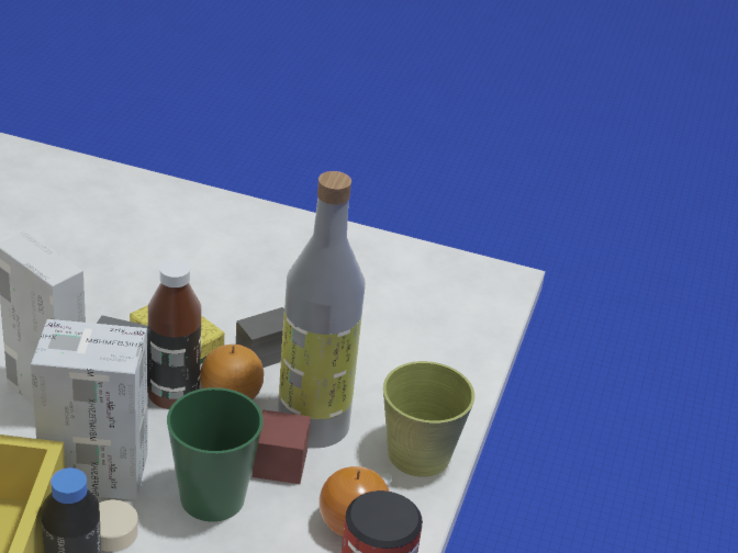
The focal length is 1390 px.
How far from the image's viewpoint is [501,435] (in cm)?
274.6

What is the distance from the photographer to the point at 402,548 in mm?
1165

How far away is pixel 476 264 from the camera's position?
66.74 inches

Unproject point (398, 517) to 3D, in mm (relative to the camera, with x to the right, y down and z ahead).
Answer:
(25, 205, 1183)

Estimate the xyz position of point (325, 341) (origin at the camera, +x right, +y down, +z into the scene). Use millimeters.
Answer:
(-42, 63, 1331)

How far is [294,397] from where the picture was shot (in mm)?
1383

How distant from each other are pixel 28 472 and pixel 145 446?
4.76 inches

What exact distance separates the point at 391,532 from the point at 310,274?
0.870ft

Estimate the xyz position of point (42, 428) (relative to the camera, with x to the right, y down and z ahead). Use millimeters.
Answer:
(-302, 141, 1283)

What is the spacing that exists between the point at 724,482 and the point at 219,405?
5.329ft

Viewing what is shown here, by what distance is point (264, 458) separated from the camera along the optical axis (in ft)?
4.450

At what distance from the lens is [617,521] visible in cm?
258.6

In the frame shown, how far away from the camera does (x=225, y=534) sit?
4.302 ft

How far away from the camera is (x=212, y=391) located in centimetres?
131.9

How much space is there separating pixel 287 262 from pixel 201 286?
0.113 meters

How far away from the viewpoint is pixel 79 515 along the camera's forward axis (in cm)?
119.8

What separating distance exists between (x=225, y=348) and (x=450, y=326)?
290mm

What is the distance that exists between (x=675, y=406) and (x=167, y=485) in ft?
5.644
